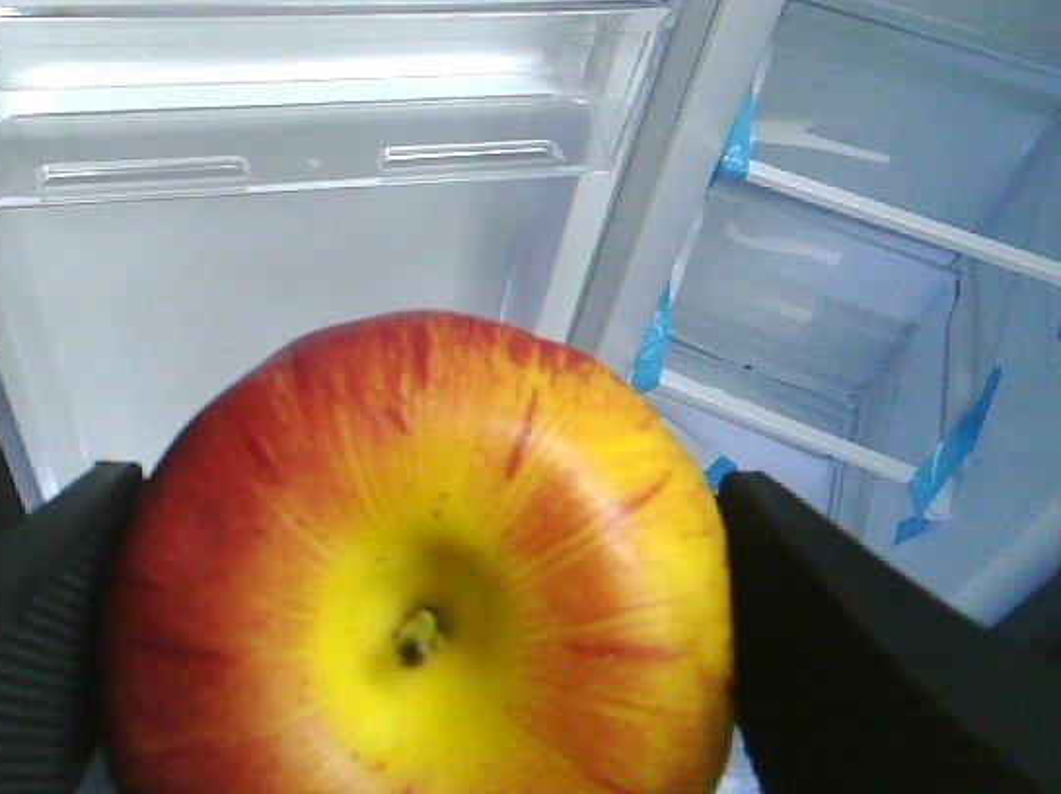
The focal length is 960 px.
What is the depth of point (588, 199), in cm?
51.4
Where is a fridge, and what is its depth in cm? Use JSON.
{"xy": [699, 121], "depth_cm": 58.6}
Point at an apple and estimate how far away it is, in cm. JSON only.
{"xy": [423, 565], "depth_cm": 9.6}
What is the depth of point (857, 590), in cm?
8.6
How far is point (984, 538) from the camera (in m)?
0.774
